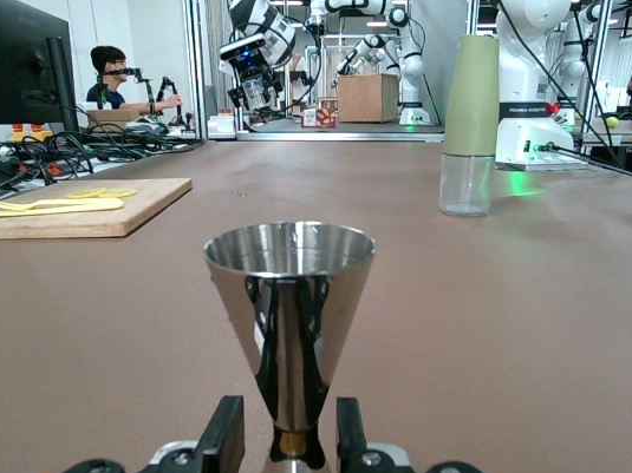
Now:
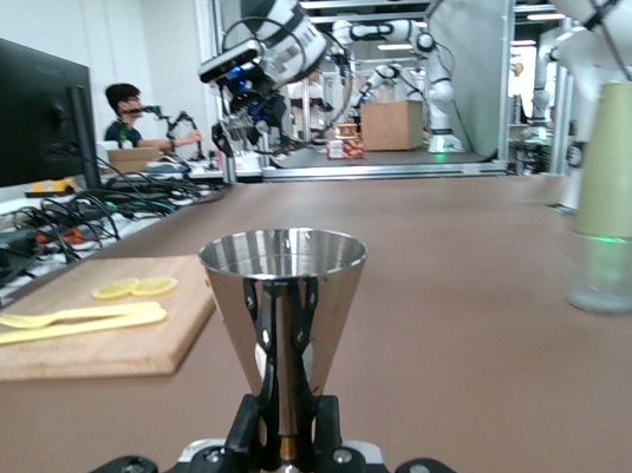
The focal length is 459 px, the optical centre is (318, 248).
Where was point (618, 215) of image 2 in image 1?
[470, 137]
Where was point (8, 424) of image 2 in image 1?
[2, 255]
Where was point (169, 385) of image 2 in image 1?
[122, 242]
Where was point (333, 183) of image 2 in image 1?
[300, 143]
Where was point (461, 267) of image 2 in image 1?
[373, 192]
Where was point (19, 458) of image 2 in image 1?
[11, 268]
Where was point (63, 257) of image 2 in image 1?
[42, 183]
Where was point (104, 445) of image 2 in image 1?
[70, 264]
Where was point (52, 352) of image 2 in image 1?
[34, 221]
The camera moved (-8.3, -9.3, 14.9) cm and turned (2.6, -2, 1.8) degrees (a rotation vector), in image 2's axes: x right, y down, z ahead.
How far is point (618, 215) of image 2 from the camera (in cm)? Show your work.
Same point in image 1: (470, 137)
Lens distortion: small
Without the rotation = (470, 137) rotated by (-2.6, 2, -1.8) degrees = (483, 153)
Shift in x = 483 - 618 = -135 px
Pixels from centre = 483 - 318 = 165 px
Depth = (focal length · move right - pixels from centre · move ahead) / shift = (459 · (-8.3) - 165 · 14.9) / (-135) = (-3809.7 - 2458.5) / (-135) = -6268.2 / (-135) = 46.4 cm
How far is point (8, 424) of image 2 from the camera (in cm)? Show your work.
Same point in image 1: (2, 255)
Lens distortion: small
Without the rotation = (2, 255) rotated by (-2.6, 2, -1.8) degrees = (25, 285)
Shift in y = 285 - 424 = -139 px
Pixels from centre = 285 - 248 = 37 px
Depth = (focal length · move down - pixels from centre · move ahead) / shift = (459 · (-9.3) - 37 · 14.9) / (-139) = (-4268.7 - 551.3) / (-139) = -4820 / (-139) = 34.7 cm
